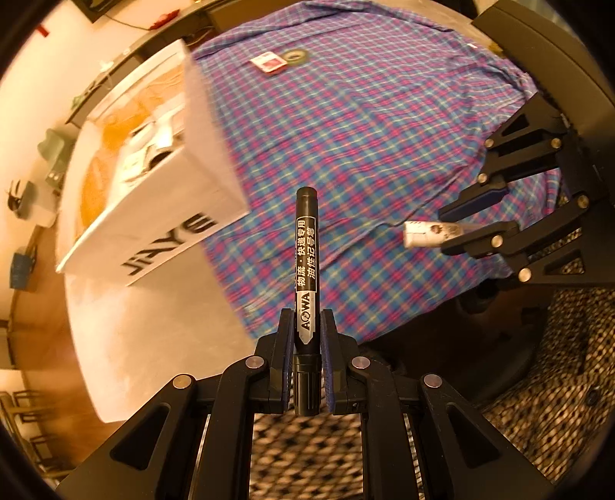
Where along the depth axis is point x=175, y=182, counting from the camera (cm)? 16.4 cm
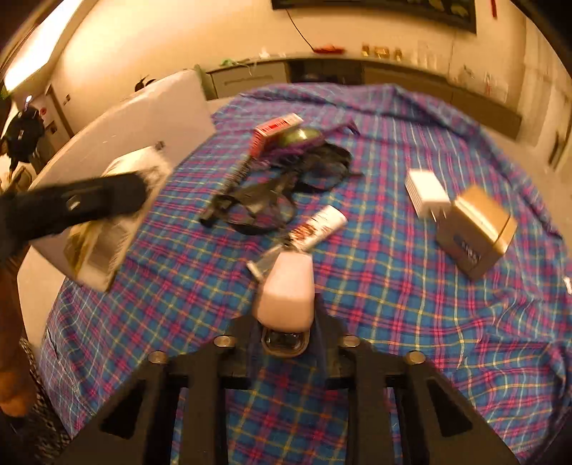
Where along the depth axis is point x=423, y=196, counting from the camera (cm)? 15.2 cm
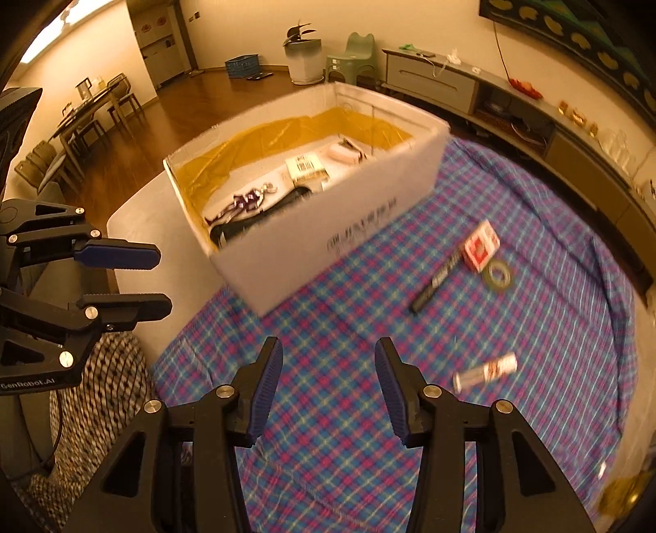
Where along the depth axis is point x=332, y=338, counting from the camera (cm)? 25.5 cm
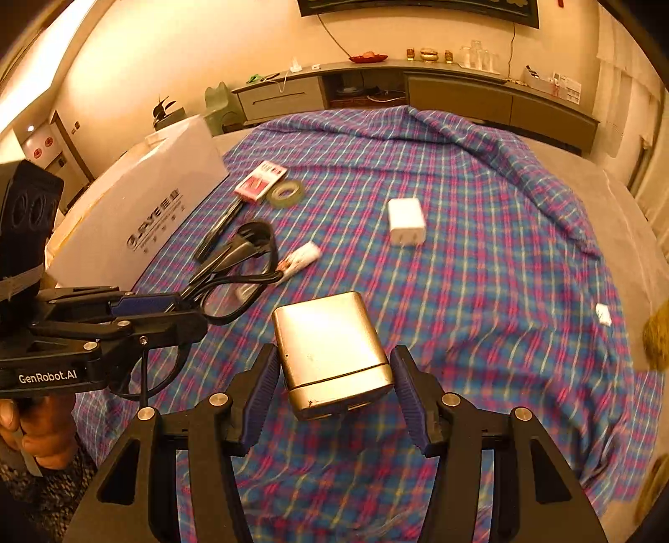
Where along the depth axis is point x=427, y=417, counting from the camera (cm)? 6.6 cm
